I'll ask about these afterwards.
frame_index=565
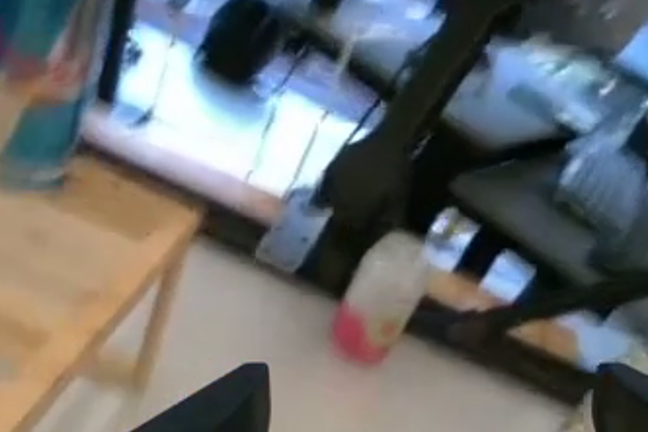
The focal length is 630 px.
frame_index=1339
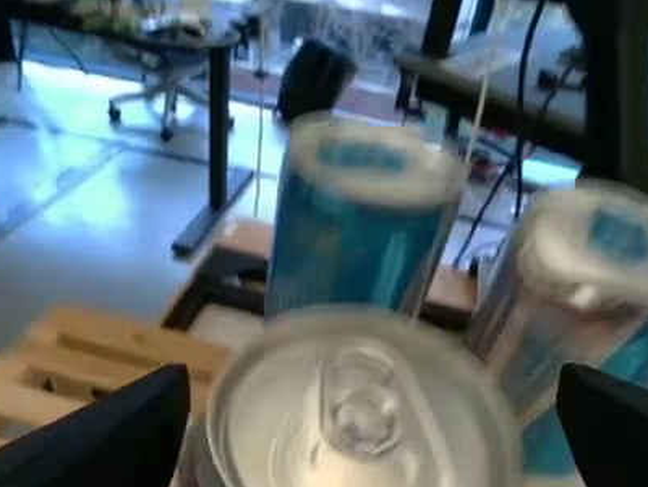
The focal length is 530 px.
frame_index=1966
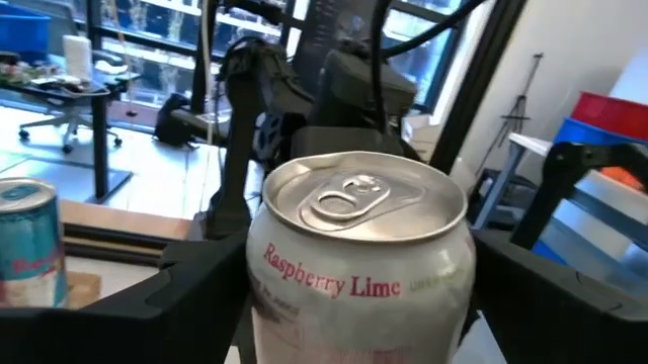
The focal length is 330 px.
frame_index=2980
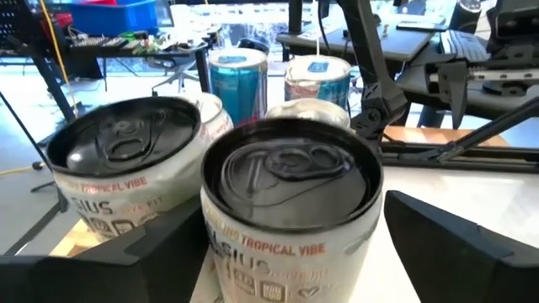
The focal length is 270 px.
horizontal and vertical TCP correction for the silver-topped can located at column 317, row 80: Right by 2 cm and up by 4 cm
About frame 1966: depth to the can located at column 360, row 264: 7 cm
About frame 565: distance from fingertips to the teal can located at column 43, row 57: 30 cm
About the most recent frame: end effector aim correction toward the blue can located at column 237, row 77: Left by 4 cm and up by 4 cm
